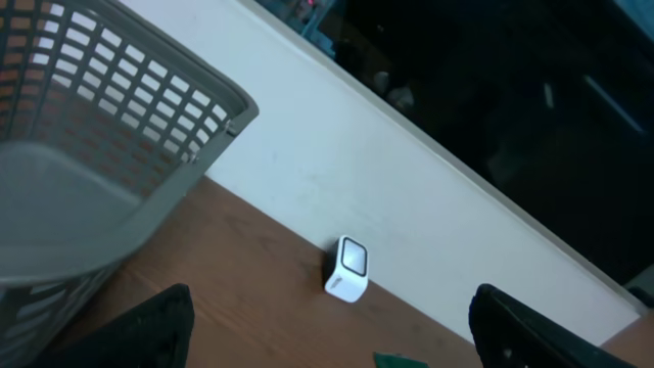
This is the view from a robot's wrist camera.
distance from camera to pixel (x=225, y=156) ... 76.4 centimetres
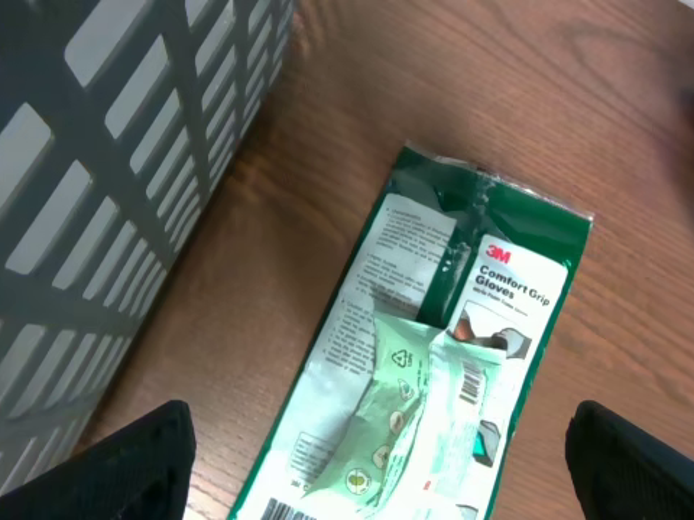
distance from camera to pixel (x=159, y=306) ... 28.3 centimetres
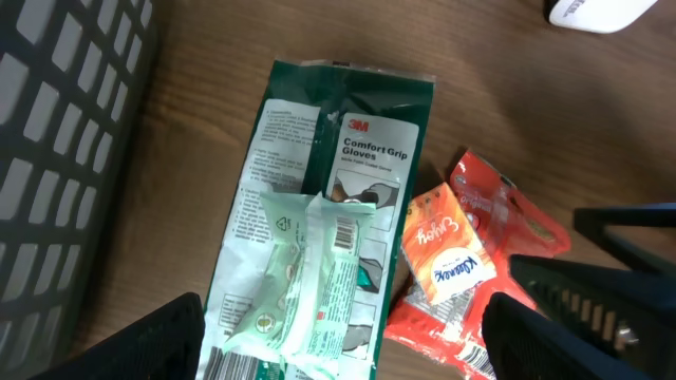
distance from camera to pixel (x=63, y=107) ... 17.9 centimetres
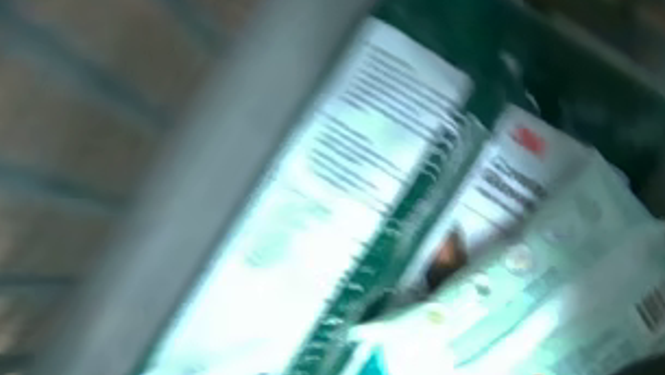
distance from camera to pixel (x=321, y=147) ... 30.8 centimetres
